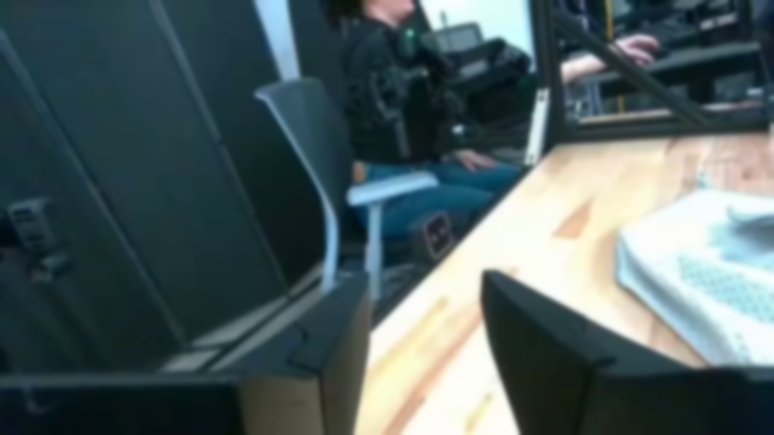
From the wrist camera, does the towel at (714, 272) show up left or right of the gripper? Right
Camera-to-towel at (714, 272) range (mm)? Roughly 302 mm
